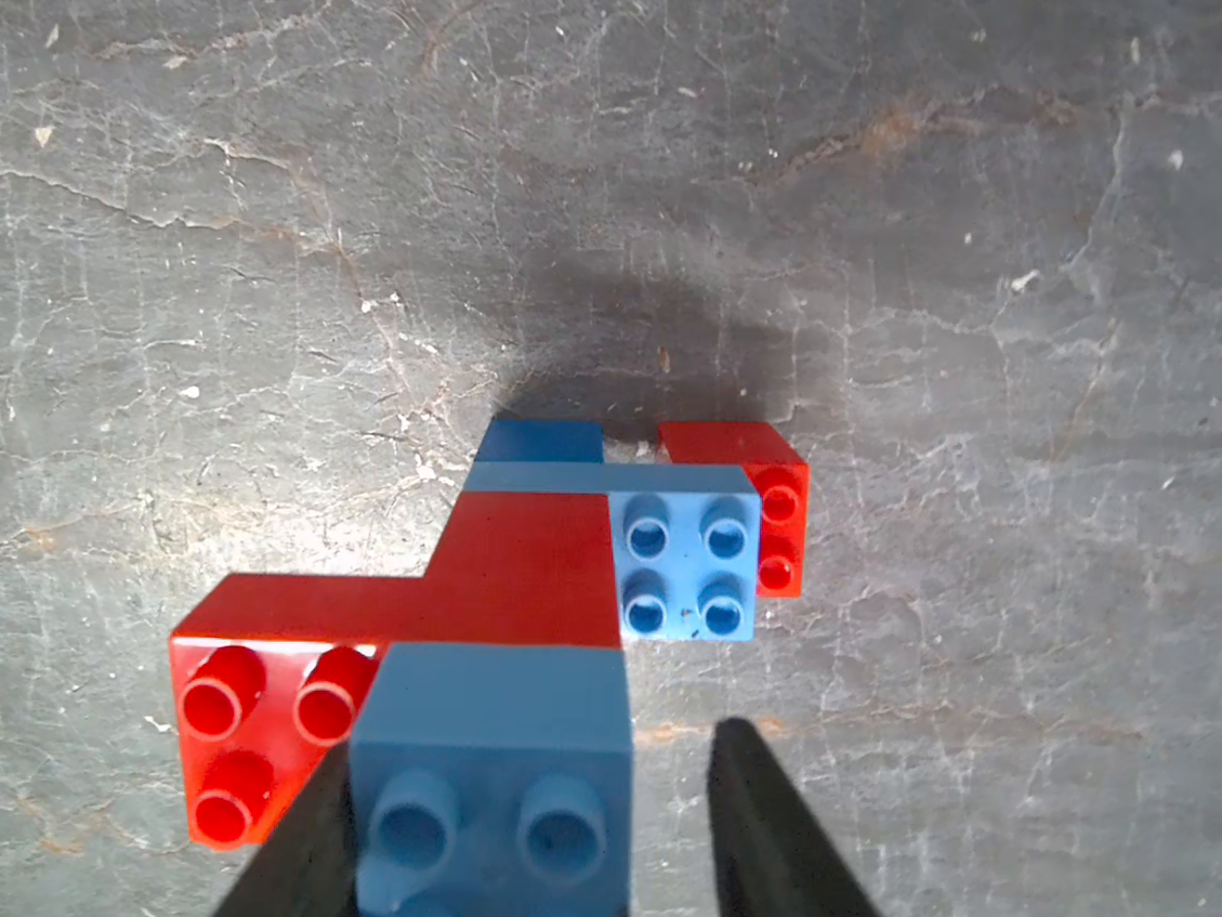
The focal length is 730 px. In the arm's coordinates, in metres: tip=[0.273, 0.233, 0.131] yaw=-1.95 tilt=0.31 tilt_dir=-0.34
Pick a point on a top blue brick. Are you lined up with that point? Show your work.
Top blue brick: at (489, 710)
Spot straight below the gripper: (539, 798)
Gap right in the image: about -0.006 m
Gap up in the image: about 0.018 m
Image right, in the arm's axes = (cos(yaw), sin(yaw)) = (cos(-1.95), sin(-1.95)) = (-0.370, -0.929)
Image up, in the arm's axes = (-sin(yaw), cos(yaw)) = (0.929, -0.370)
Move = gap right * image right + gap up * image up = -0.006 * (-0.370, -0.929) + 0.018 * (0.929, -0.370) = (0.019, -0.001) m
Target = tip + move = (0.273, 0.233) + (0.019, -0.001) = (0.292, 0.232) m
Distance to move = sqrt(0.019^2 + (-0.001)^2) = 0.019 m
Lined up (within 0.02 m)? 0.019 < 0.02, so yes
